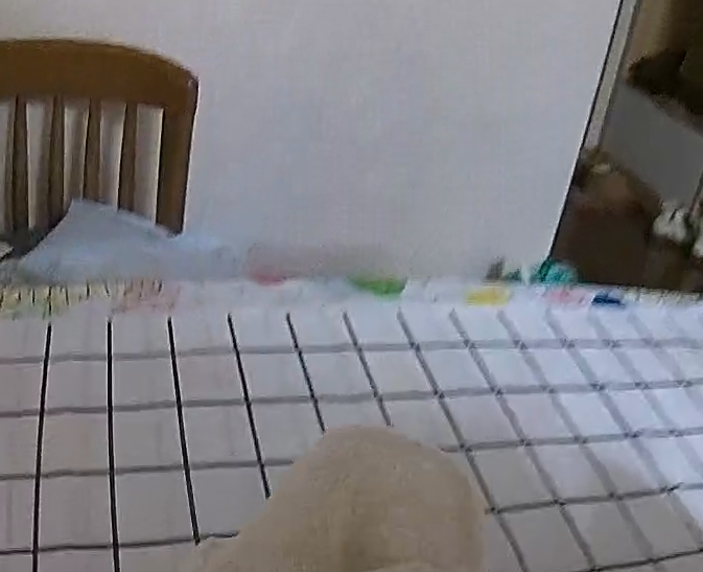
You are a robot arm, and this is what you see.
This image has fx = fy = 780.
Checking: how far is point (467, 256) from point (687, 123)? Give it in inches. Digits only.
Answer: 65.5
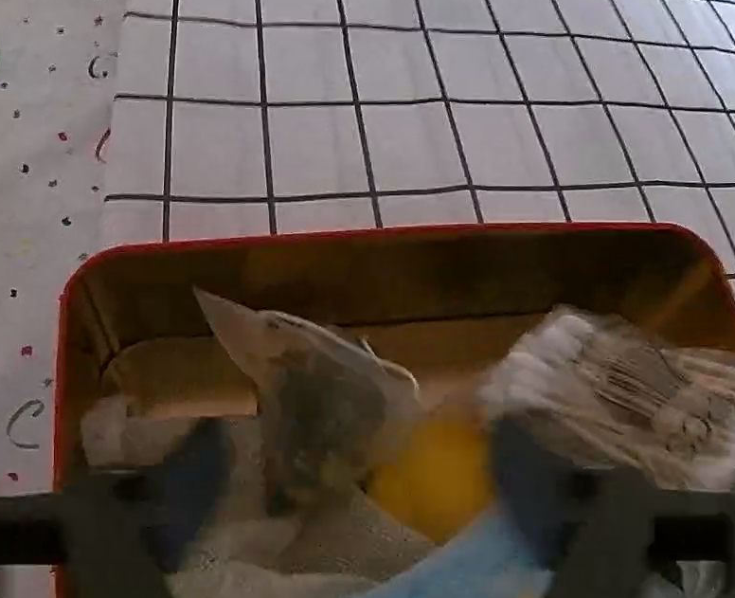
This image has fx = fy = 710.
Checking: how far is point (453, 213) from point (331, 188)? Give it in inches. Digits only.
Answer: 1.8
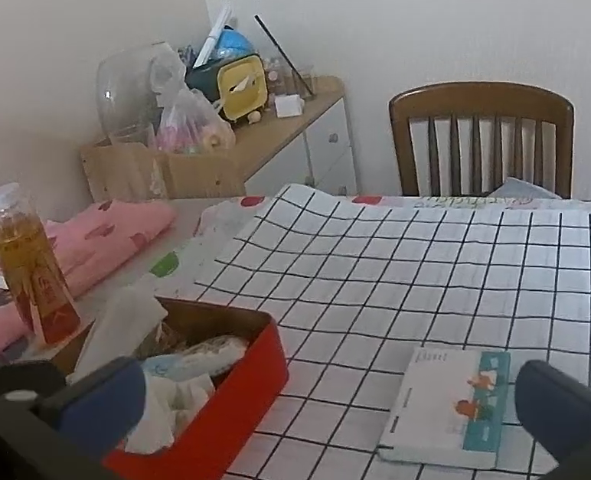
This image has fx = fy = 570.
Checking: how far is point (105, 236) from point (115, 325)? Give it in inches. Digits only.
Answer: 15.8
